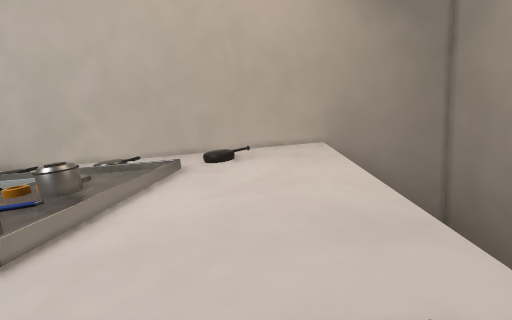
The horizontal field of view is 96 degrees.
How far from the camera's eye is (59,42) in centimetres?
149.3

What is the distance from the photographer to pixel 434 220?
378 millimetres

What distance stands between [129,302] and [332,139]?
4.389ft

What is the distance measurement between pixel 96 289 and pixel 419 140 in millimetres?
1607

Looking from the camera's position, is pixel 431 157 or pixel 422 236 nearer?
pixel 422 236

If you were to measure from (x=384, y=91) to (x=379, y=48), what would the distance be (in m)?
0.237

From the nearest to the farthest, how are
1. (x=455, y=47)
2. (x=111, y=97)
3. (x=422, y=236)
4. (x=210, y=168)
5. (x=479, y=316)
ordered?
(x=479, y=316)
(x=422, y=236)
(x=210, y=168)
(x=455, y=47)
(x=111, y=97)

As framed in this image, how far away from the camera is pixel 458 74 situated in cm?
123.1

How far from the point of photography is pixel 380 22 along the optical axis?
1.276 meters

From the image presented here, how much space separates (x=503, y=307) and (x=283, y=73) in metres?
1.336

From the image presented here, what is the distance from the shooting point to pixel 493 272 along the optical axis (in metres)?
0.256

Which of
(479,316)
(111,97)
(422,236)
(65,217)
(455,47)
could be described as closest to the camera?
(479,316)

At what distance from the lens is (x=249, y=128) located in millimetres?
1466

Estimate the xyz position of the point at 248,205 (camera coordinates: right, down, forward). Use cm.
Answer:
(-1.7, 10.3, 52.9)

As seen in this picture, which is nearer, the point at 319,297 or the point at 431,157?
the point at 319,297

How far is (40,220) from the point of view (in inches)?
17.54

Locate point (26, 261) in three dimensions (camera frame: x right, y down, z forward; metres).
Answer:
(-0.381, 0.168, 0.387)

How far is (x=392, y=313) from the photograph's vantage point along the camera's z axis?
0.220 m

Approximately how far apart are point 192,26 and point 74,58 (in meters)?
0.812

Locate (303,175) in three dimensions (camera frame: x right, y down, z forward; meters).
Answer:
(0.148, 0.048, 0.728)

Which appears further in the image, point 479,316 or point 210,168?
point 210,168

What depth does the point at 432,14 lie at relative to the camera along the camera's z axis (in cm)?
124.2

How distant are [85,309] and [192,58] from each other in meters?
1.412
